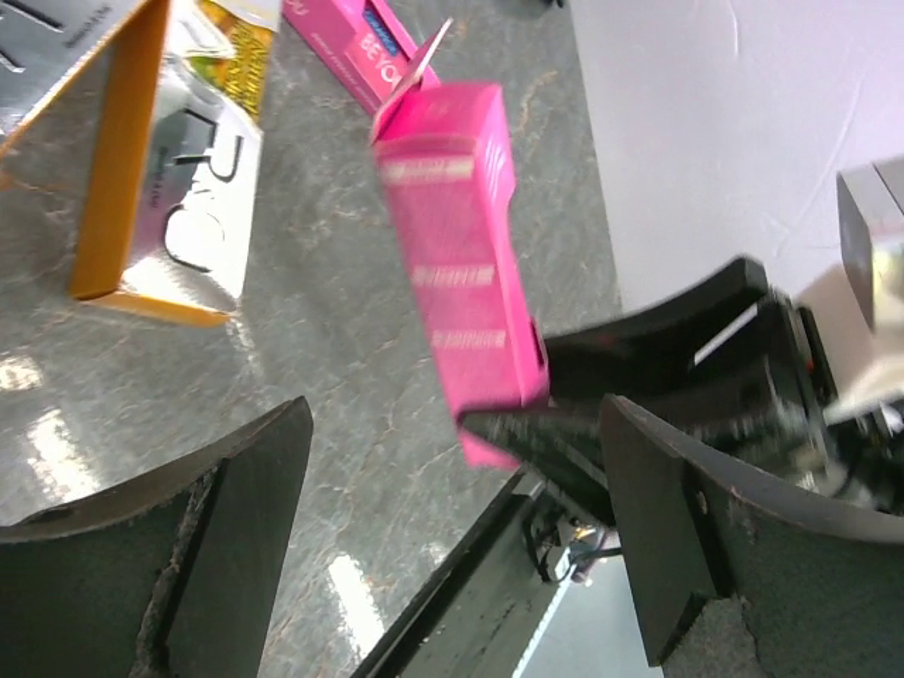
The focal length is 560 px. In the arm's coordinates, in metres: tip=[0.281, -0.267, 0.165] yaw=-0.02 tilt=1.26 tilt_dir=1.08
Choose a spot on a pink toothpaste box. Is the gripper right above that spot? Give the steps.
Pink toothpaste box: pixel (441, 134)
Spot straight below the gripper: (163, 413)
Offset right in the picture ≈ -0.008 m (measured in the arm's xy plane; from this camera angle, the point appears right of the landing spot)
Offset up in the picture ≈ 0.075 m
Picture right, in the arm's axes = (cos(yaw), sin(yaw)) = (cos(-0.02), sin(-0.02)) = (1.000, -0.020)
Picture up, in the arm's axes = (-sin(yaw), cos(yaw)) = (0.020, 1.000)
Move = offset right · picture right + offset up · picture up = -0.008 · (1.000, -0.020) + 0.075 · (0.020, 1.000) = (-0.007, 0.075) m
Goal = tip + move = (0.281, -0.267) + (-0.007, 0.075) = (0.274, -0.192) m
Length of the move = √((-0.007)² + 0.075²) = 0.075 m
Lined up (within 0.02 m)? 0.075 ≥ 0.02, so no
